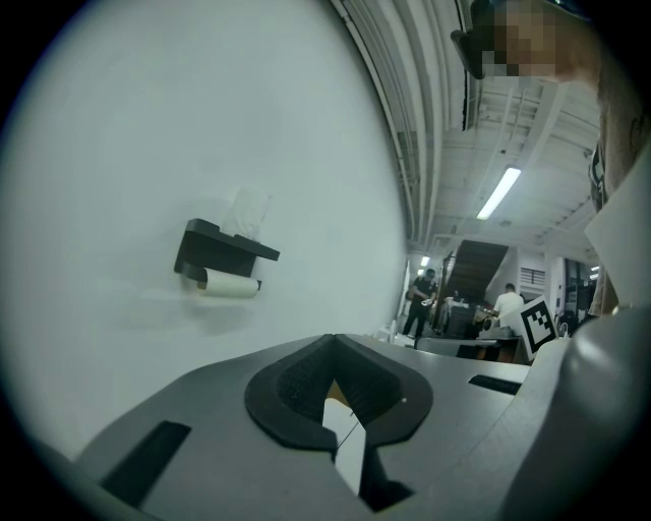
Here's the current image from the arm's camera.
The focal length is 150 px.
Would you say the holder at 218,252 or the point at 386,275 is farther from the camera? The point at 386,275.
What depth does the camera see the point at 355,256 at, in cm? About 90.7 cm.
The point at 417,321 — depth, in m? About 2.907 m.
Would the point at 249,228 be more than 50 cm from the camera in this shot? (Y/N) N.
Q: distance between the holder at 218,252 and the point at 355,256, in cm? About 74.0 cm.
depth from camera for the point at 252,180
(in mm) About 319 mm.
